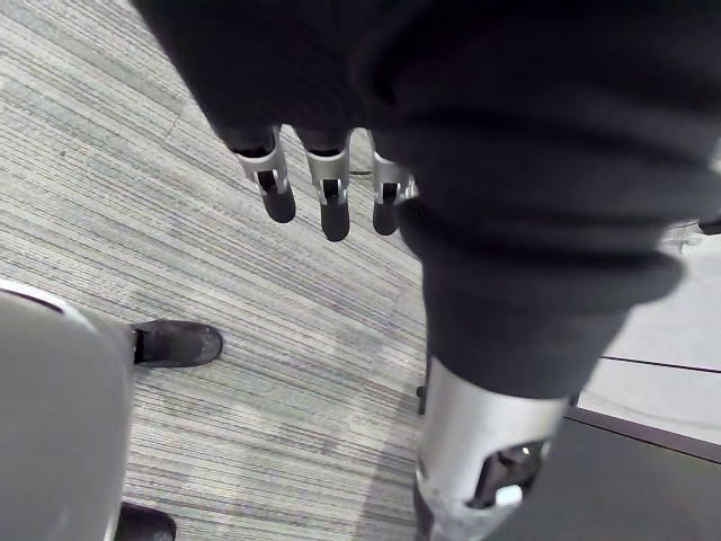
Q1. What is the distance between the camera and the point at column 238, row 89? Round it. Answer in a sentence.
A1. It's 7 cm away.

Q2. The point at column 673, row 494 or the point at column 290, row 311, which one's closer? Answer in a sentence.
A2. I'd say the point at column 673, row 494.

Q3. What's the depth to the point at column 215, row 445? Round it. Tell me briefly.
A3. Roughly 50 cm.

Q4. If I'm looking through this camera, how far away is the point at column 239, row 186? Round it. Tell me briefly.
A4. 54 cm.

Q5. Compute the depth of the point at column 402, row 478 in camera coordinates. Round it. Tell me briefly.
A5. Depth: 62 cm.

